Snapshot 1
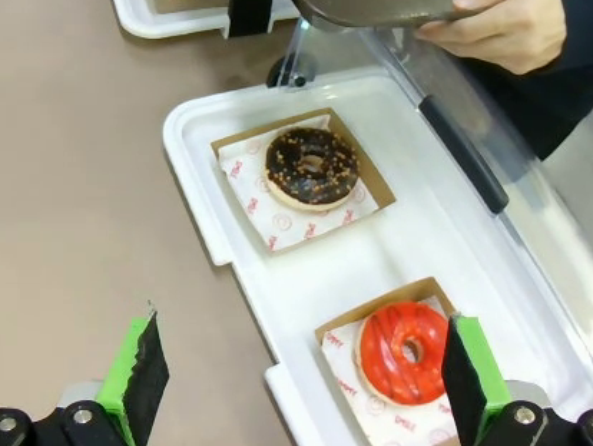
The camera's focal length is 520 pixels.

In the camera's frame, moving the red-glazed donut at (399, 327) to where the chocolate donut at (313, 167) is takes 7 cm to the left, 14 cm up and 8 cm forward.
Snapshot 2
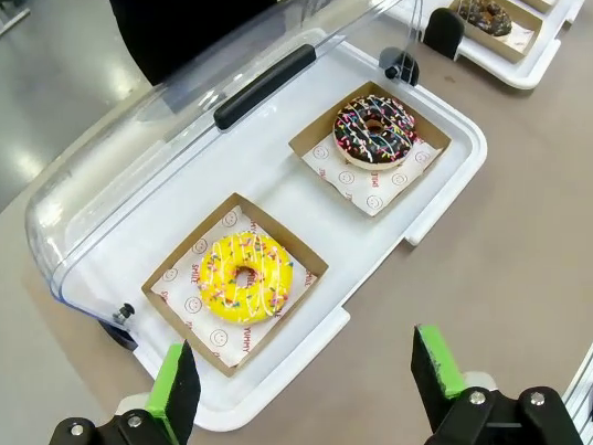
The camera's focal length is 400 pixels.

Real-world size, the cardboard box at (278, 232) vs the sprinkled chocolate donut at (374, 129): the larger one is the cardboard box.
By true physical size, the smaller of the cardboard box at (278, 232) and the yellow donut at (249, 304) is the yellow donut.
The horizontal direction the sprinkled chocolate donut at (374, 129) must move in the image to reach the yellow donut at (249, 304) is left.
